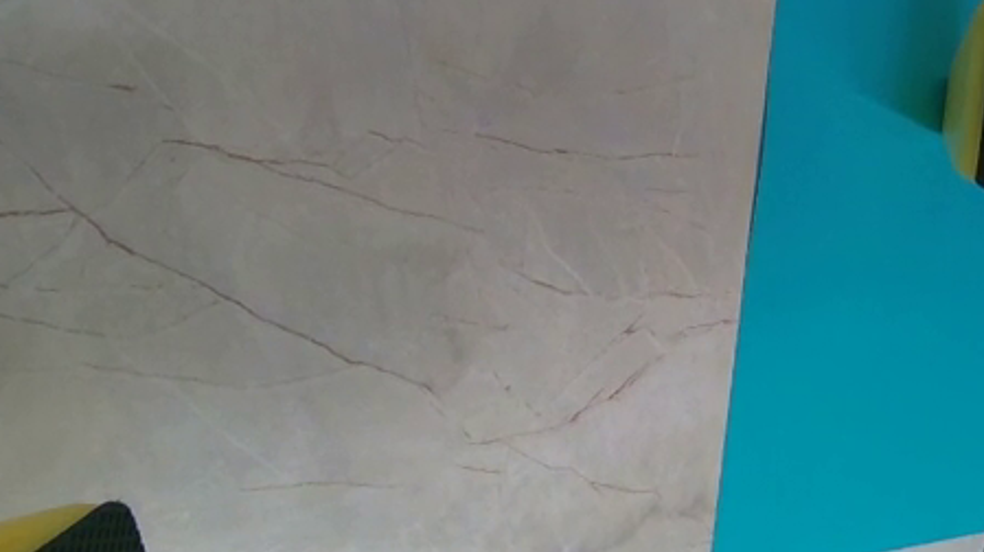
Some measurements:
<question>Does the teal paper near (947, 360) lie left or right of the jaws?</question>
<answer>Right</answer>
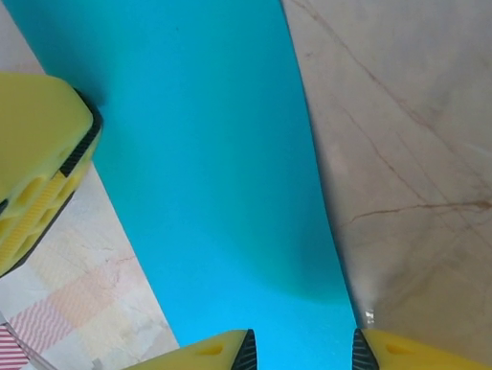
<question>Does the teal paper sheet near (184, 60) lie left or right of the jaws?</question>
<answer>Left</answer>
